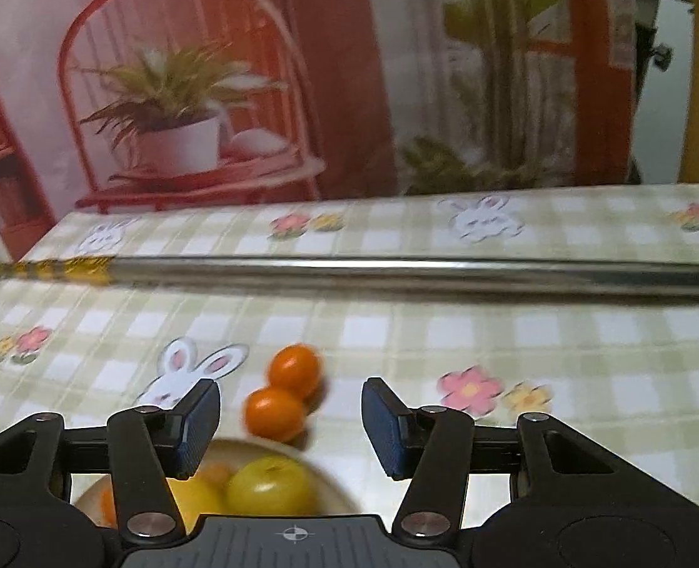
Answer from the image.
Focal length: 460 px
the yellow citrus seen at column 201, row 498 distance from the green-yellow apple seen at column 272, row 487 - 3.8cm.
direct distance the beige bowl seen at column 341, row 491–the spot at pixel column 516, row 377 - 15.2cm.
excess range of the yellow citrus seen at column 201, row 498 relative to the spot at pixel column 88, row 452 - 13.4cm.
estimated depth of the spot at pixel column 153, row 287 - 46.2cm.
